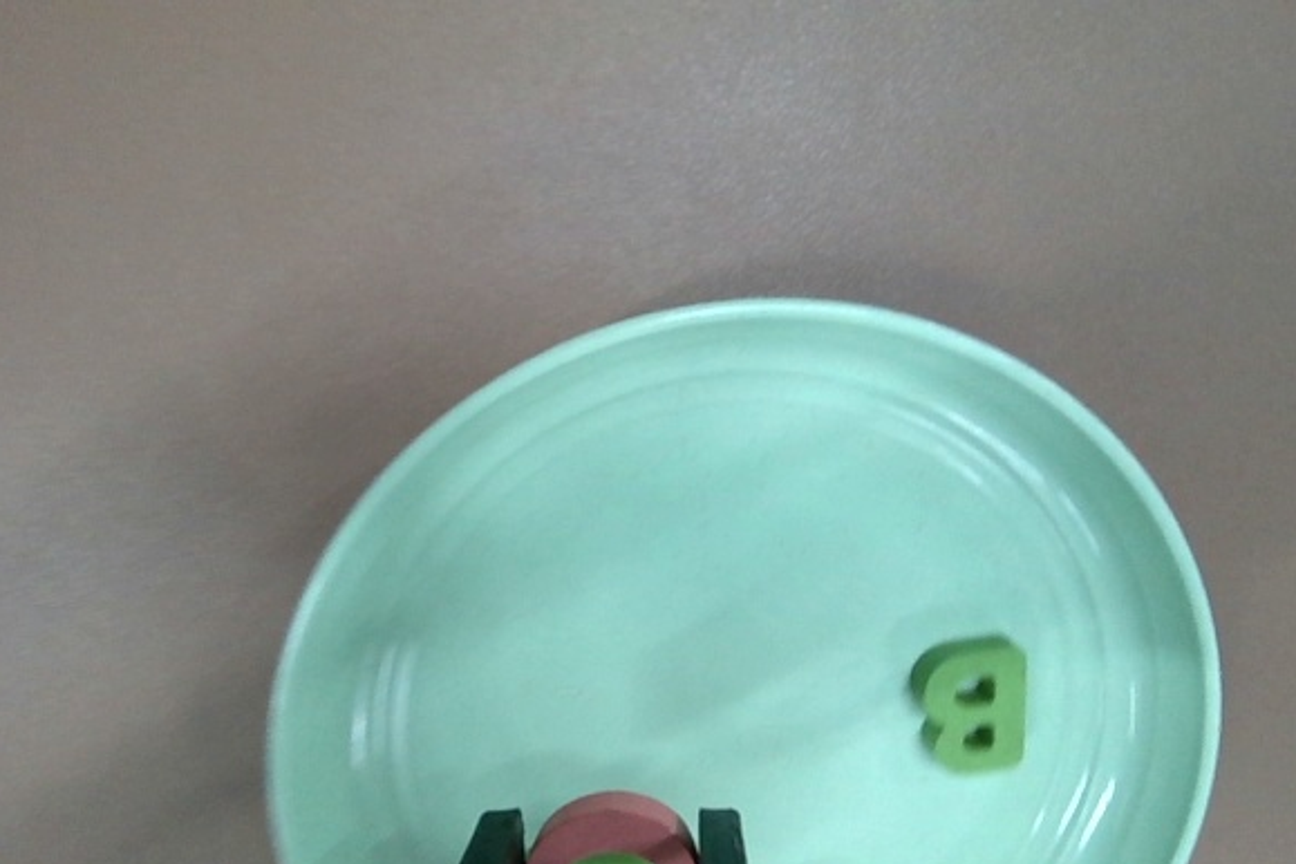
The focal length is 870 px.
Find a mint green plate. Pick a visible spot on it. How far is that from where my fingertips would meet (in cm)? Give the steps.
Where the fingertips would meet: at (608, 856), depth ≈ 16.4 cm
Mint green plate: at (663, 569), depth ≈ 18.8 cm
Forward = object depth - fingertip depth = 18.8 - 16.4 = 2.4 cm
Right of the fingertips ≈ 1.0 cm
Down from the fingertips ≈ -5.4 cm
Total distance = √(forward² + right² + down²) = √(2.4² + 1.0² + (-5.4)²) = 6.0 cm
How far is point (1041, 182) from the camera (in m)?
0.18
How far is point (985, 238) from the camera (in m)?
0.18
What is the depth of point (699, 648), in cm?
19.4
